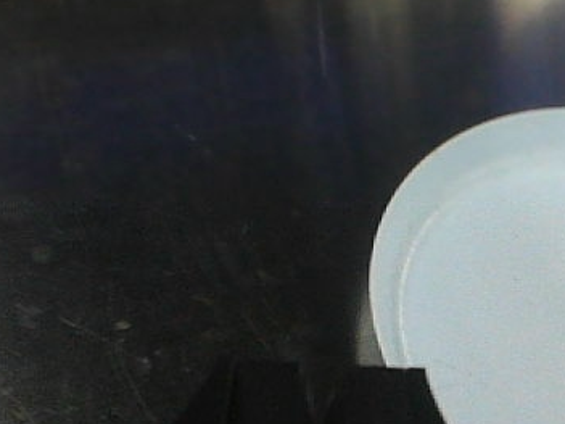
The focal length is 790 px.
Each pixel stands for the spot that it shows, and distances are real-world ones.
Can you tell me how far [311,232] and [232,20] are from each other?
12.9 cm

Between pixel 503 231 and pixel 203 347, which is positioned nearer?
pixel 203 347

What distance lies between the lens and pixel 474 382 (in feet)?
0.894

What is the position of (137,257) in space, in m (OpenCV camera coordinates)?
(-0.055, 0.017, 0.301)

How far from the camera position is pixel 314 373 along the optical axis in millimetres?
276

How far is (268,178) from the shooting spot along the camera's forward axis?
32.5 cm

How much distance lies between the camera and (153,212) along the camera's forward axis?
31.3 centimetres

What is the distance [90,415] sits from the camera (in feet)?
0.862

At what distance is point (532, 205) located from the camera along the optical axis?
0.320 m

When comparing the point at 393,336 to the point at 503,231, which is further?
the point at 503,231

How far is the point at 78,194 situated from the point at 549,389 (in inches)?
7.59

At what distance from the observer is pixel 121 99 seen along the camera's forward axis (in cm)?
35.0

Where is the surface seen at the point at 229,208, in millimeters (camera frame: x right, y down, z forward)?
(-21, -1, 315)

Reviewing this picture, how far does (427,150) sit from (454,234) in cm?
4.5

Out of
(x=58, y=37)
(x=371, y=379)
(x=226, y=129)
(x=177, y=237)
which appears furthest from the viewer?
(x=58, y=37)

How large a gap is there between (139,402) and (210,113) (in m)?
0.135

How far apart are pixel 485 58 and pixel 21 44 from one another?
213 mm

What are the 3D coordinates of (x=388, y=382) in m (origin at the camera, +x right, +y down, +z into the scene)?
(0.014, 0.023, 0.106)

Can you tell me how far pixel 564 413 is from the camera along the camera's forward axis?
26.7 centimetres

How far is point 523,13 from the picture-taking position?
392mm

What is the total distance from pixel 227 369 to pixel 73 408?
17.4cm

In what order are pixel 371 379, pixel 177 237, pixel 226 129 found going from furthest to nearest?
pixel 226 129 → pixel 177 237 → pixel 371 379

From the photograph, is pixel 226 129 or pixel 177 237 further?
pixel 226 129
